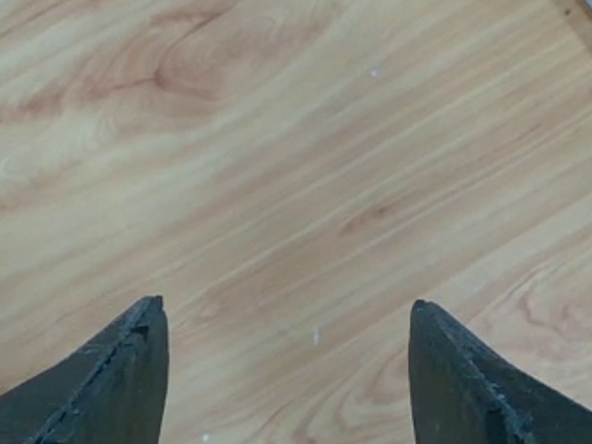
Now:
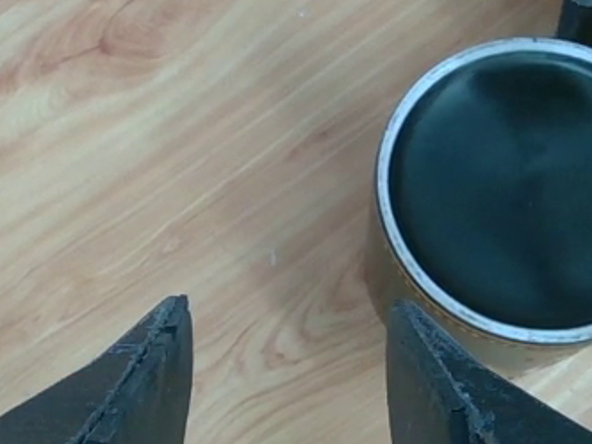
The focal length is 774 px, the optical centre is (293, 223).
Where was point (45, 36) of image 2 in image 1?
[97, 58]
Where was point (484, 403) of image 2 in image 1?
on the gripper
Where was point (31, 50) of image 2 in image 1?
[80, 72]
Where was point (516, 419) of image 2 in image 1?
on the gripper
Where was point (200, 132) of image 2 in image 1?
[253, 190]
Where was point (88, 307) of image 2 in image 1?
hidden
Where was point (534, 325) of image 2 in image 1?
out of view
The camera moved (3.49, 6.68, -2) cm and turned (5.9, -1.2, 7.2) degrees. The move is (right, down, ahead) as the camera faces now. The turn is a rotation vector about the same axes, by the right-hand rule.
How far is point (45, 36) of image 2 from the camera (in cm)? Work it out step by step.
Same point in image 1: (97, 58)
Lens distortion: small
Corrected for the turn = (97, 58) rotated by (-5.9, 1.2, -7.2) degrees = (103, 164)
Shift in y = 164 − 36 = 128 px
Pixels from centre = 164 − 223 = -59 px
Depth = (focal length × move down − pixels from centre × move ahead) / shift = (774 × 6.68 − (-59) × (-2)) / 128 = (5170.32 − 118) / 128 = 5052.32 / 128 = 39.5 cm
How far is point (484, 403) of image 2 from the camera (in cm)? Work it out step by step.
Same point in image 1: it moves with the camera, so can't triangulate
Depth ≈ 9.3 cm
